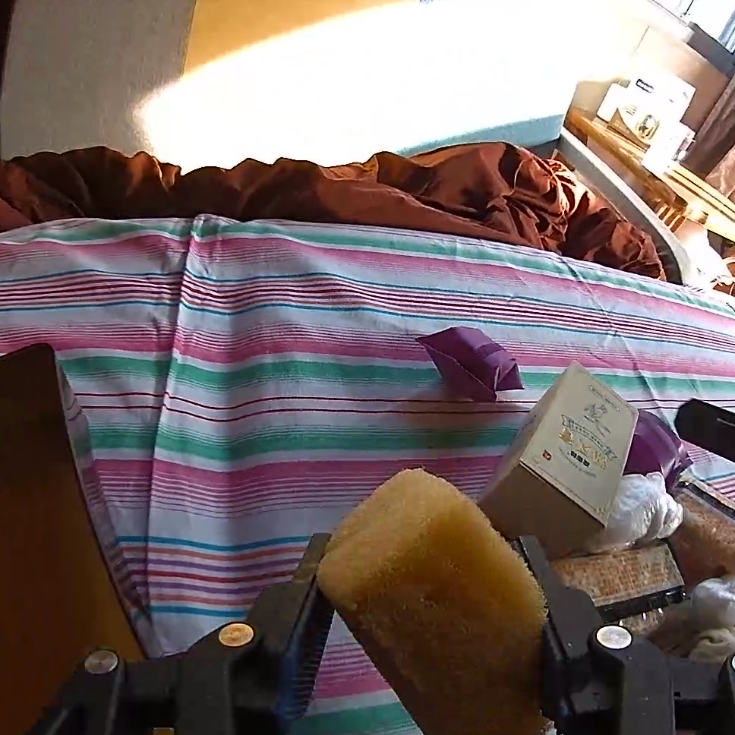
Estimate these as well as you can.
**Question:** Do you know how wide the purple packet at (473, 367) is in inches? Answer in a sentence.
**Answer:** The width of the purple packet at (473, 367) is 1.5 inches.

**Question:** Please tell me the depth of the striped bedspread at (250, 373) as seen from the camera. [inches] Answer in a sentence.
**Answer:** In this image, the depth of the striped bedspread is roughly 9.6 inches.

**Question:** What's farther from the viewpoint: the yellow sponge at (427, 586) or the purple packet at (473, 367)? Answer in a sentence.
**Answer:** Between the yellow sponge at (427, 586) and the purple packet at (473, 367), the more distant from the lens is the purple packet.

